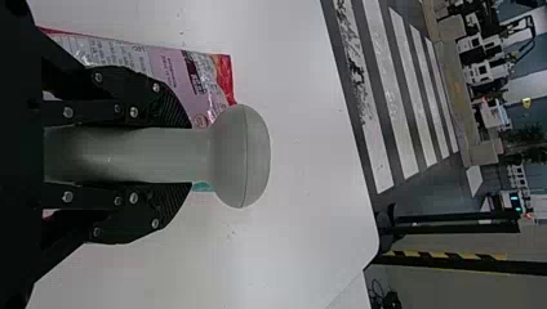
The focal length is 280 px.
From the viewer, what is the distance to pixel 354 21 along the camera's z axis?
9.097 ft

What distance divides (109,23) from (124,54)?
0.170 feet

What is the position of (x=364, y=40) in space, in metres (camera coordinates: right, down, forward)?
(0.897, -1.173, 2.893)

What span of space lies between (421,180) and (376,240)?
3.17 meters

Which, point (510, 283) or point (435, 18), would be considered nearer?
point (510, 283)

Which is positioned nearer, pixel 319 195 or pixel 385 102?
pixel 319 195

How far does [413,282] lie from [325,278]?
2.09m

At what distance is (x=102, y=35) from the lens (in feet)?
0.90

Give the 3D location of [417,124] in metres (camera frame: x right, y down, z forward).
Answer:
(1.854, -0.388, 3.711)

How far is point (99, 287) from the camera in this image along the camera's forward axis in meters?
0.23

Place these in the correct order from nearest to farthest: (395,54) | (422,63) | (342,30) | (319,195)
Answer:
(319,195)
(342,30)
(395,54)
(422,63)

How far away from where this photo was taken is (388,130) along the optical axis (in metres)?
2.90

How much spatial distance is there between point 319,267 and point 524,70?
51.148 feet

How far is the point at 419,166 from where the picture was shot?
3454 millimetres

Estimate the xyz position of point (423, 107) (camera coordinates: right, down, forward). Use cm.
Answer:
(216.9, -68.3, 414.7)

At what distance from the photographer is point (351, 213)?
0.55 m

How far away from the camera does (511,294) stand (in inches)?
69.01

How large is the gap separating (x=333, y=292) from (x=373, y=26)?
3345 mm

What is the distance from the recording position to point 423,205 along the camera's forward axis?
328.6 centimetres

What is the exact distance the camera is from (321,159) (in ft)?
1.69

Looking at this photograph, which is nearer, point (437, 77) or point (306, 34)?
point (306, 34)

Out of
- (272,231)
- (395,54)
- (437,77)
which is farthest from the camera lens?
(437,77)

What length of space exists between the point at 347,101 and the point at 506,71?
8280mm
